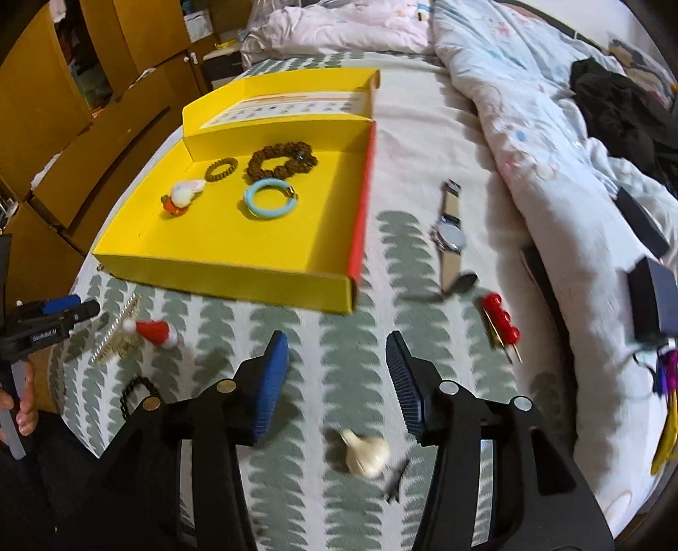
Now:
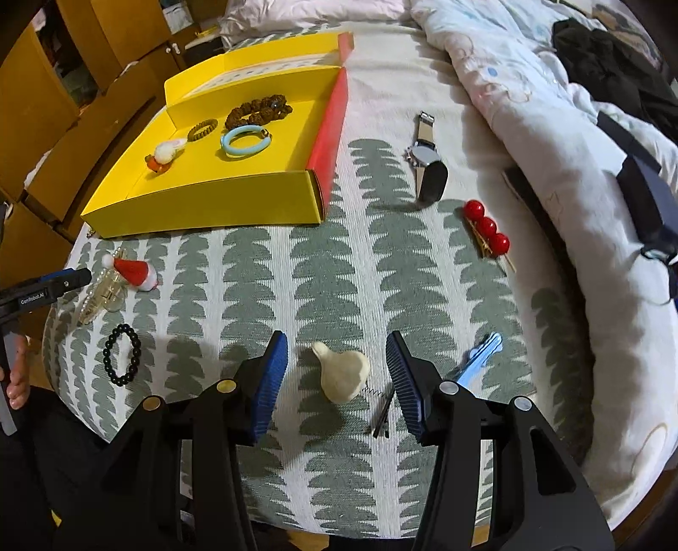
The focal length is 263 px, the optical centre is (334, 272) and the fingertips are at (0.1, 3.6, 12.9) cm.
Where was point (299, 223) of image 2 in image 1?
[329, 310]
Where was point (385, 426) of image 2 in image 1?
[397, 494]
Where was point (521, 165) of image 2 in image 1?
[540, 250]
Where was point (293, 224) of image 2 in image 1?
[323, 310]
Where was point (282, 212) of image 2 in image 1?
[313, 300]
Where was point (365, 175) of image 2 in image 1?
[393, 257]
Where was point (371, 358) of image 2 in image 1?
[390, 440]
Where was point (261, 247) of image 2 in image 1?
[290, 330]
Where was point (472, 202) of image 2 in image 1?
[492, 295]
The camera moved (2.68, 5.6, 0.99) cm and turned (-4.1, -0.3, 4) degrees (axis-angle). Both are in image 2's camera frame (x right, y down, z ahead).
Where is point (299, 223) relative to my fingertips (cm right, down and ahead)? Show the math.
Match in image 1: (329, 310)
Lens distortion: small
Corrected for the turn = (329, 310) rotated by (4.1, 0.3, -4) degrees = (332, 291)
Shift in y = 291 − 223 = 68 px
Pixels from centre = 291 − 272 = 19 px
Depth = (focal length × move down − pixels from centre × move ahead) ÷ shift = (263 × 5.6 − 19 × 0.99) ÷ 68 = (1472.8 − 18.81) ÷ 68 = 1453.99 ÷ 68 = 21.4 cm
Right of the camera = (x − centre x) × depth ÷ focal length = (299 − 334) × 21.4 ÷ 263 = -2.8 cm
Down from the camera = (y − centre y) × depth ÷ focal length = (223 − 272) × 21.4 ÷ 263 = -4.0 cm
Offset = (right, down, depth) − fingertips = (-2.8, -4.0, 21.4) − (0.1, 3.6, 12.9) = (-2.9, -7.6, 8.5) cm
Is that point where the fingertips would close? no
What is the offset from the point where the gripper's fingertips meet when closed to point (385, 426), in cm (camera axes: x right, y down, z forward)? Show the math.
Match in image 1: (397, 494)
Lens distortion: too large to triangulate
Estimated depth ≈ 14.5 cm
Right of the camera ≈ 3.3 cm
Down from the camera ≈ 9.9 cm
Offset = (right, down, depth) − fingertips = (3.3, 9.9, 14.5) − (0.1, 3.6, 12.9) = (3.2, 6.3, 1.6) cm
Is that point where the fingertips would close? no
